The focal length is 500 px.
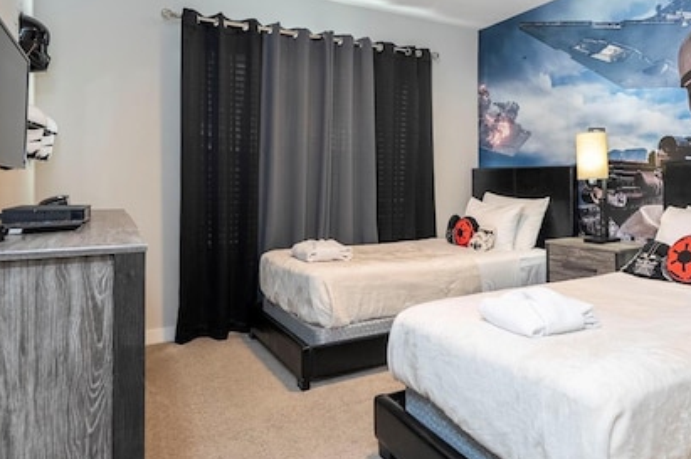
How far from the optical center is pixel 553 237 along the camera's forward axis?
3.84 m

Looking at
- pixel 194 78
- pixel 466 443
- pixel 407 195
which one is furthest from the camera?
pixel 407 195

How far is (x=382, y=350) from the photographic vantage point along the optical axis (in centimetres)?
307

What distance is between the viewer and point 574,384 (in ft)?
4.24

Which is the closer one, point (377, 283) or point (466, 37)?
point (377, 283)

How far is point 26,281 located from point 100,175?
102 inches

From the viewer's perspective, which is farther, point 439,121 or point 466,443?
point 439,121

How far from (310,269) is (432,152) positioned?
6.86 ft

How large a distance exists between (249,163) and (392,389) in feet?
6.51

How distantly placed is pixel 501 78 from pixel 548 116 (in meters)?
0.74

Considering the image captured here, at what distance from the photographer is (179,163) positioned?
151 inches

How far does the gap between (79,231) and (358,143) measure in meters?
2.82

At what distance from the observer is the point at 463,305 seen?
2050 millimetres

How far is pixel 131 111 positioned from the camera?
3.69 m

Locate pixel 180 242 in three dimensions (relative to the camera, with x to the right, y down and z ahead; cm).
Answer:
(-116, 8, 380)

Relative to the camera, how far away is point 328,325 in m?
2.91

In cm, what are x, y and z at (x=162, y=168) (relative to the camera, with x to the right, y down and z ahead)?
(-131, -46, 381)

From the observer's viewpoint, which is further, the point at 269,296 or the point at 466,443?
the point at 269,296

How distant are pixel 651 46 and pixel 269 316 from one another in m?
3.20

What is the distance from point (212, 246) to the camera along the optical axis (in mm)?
3862

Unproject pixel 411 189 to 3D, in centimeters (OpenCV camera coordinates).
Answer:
(61, -37, 448)

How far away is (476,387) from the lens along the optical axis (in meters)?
1.58

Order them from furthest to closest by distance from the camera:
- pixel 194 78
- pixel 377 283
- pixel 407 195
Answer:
pixel 407 195 → pixel 194 78 → pixel 377 283
